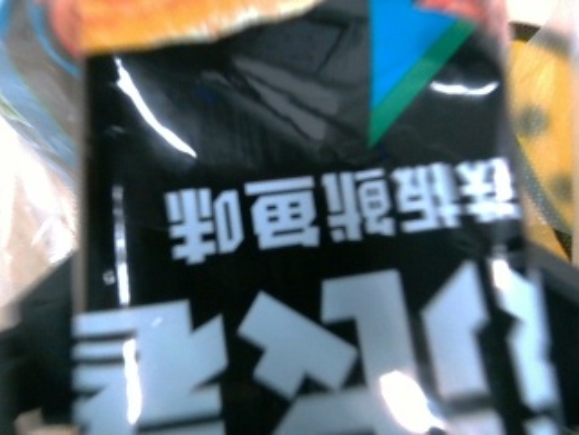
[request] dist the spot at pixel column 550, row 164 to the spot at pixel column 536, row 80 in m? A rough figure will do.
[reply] 0.03m
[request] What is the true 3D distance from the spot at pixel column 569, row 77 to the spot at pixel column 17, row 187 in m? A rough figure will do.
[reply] 0.18m
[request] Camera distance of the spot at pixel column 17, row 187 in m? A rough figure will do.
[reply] 0.13m
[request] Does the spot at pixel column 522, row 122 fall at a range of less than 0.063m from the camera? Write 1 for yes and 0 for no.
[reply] 0
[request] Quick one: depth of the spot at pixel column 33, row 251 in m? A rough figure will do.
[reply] 0.13m
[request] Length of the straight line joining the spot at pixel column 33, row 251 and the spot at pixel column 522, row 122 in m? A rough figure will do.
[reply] 0.17m
